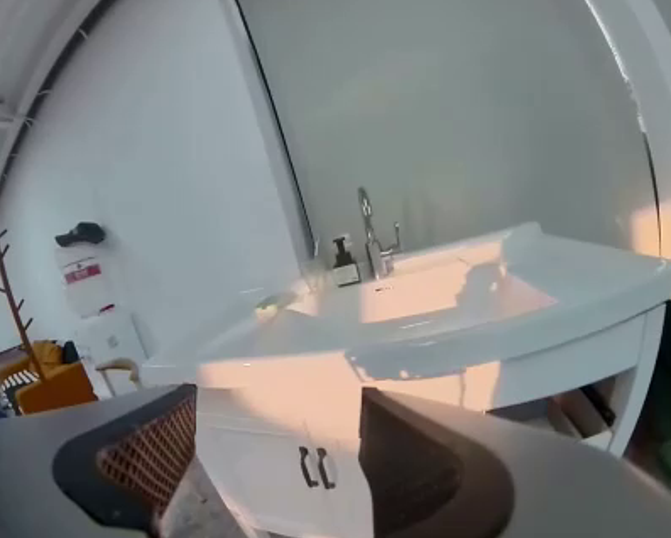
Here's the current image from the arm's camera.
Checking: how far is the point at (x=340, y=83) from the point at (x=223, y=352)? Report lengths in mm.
970
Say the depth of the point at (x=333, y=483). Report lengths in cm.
43.2
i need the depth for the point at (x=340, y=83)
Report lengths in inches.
32.9
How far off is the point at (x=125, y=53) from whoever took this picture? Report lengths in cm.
79.0
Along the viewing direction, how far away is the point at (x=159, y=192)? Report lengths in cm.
91.1
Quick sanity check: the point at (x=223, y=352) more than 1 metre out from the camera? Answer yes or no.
No.
